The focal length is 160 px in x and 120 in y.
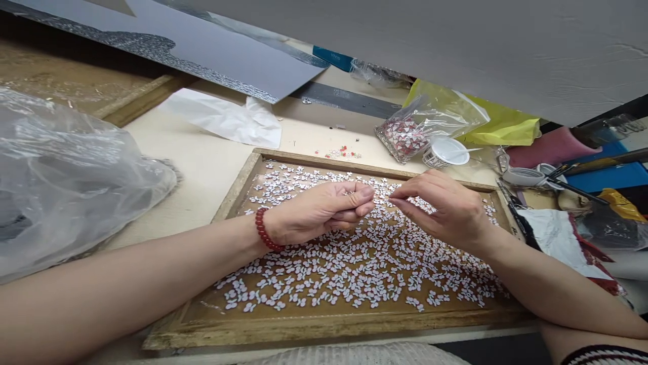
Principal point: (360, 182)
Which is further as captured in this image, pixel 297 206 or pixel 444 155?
pixel 444 155

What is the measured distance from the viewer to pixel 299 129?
0.981 ft

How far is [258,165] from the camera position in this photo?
0.242 m

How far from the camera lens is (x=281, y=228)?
149mm

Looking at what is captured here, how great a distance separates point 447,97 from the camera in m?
0.267

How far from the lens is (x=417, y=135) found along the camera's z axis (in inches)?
10.99

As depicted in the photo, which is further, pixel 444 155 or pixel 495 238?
pixel 444 155

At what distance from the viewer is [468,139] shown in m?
0.378

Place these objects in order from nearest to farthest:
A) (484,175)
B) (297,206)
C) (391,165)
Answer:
1. (297,206)
2. (391,165)
3. (484,175)

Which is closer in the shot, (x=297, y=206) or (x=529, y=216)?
(x=297, y=206)

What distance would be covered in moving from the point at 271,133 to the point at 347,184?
19.5 cm

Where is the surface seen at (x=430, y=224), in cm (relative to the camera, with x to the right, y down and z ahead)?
(7.1, 5.7, 16.3)

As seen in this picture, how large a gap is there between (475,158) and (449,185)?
1.080ft

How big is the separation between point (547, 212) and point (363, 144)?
1.381ft

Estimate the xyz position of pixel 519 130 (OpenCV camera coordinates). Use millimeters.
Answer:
(263, -112, 265)

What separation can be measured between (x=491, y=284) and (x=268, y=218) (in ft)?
1.160

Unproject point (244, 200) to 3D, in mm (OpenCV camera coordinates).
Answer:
(-159, 35, 218)

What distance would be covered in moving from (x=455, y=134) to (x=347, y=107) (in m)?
0.250

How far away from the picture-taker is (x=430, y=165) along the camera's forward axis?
1.126 ft

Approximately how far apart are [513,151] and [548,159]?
0.228ft

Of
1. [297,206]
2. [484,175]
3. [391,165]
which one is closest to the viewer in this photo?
[297,206]

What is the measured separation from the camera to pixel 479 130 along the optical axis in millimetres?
316

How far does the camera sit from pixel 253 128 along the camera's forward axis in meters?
0.270
